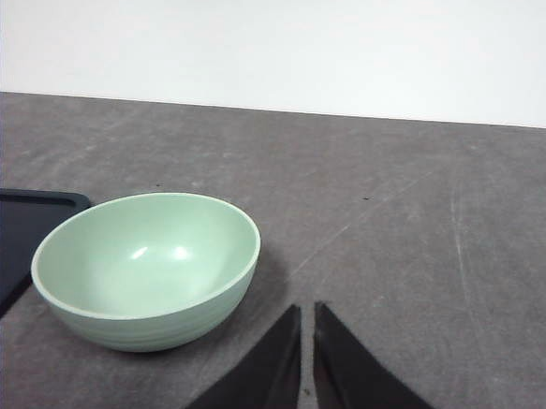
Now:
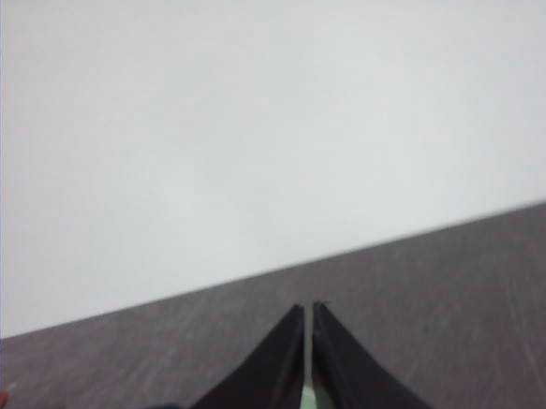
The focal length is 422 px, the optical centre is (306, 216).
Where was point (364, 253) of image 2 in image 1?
[322, 119]
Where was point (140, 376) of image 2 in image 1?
[47, 161]
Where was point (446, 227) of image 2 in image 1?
[410, 120]
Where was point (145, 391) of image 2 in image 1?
[51, 177]
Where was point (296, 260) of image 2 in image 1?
[249, 104]
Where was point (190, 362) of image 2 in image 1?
[109, 164]
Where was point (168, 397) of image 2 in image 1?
[77, 188]
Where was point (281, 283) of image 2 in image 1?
[227, 120]
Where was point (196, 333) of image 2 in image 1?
[121, 139]
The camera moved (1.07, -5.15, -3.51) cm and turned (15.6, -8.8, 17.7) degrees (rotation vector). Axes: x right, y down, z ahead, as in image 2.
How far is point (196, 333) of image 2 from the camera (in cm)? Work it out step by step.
Match in image 1: (121, 139)
Lens distortion: small
With the camera's turn undone = (121, 139) rotated by (-15.6, 8.8, -17.7) degrees = (196, 302)
Shift in y = 302 - 333 = -31 px
Pixels from centre = 302 - 216 = 86 px
Depth = (focal length · move down - pixels from centre · move ahead) / shift = (422 · (-5.15) - 86 · (-3.51)) / (-31) = (-2173.3 - (-301.86)) / (-31) = -1871.44 / (-31) = 60.4 cm
